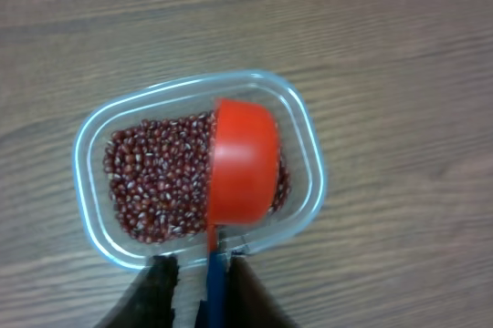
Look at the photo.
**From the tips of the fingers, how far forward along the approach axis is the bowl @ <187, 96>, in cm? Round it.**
That'd be 13 centimeters.

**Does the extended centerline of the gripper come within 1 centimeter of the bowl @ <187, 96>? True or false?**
false

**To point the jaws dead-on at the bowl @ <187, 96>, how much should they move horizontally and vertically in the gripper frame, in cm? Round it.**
Move the gripper 1 centimeter left and 3 centimeters up.

